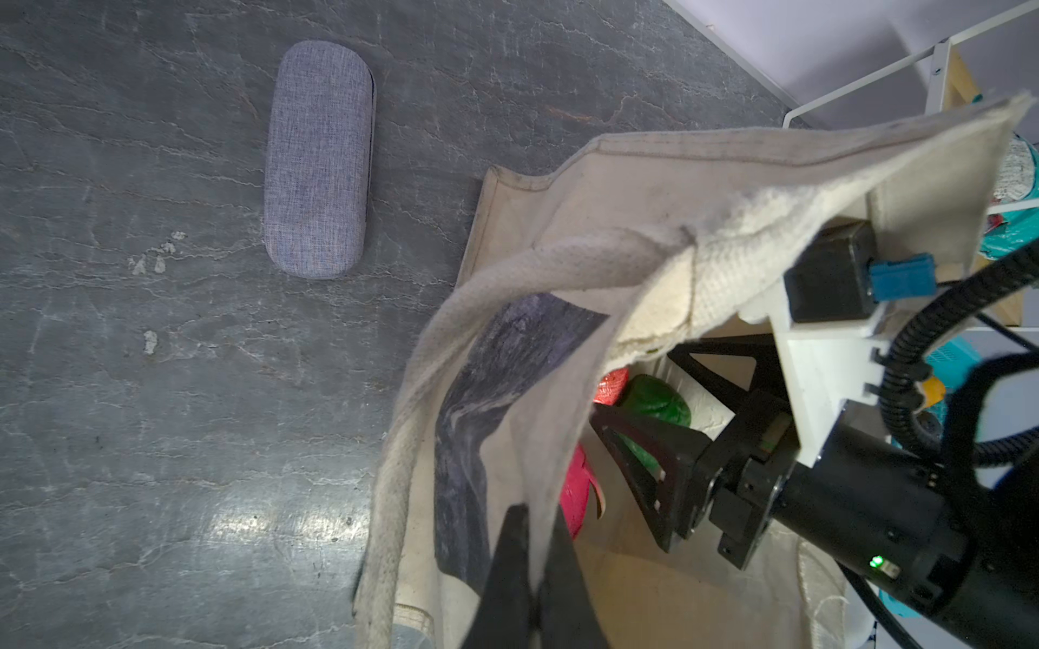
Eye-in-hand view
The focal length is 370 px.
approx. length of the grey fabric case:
15.9 cm.
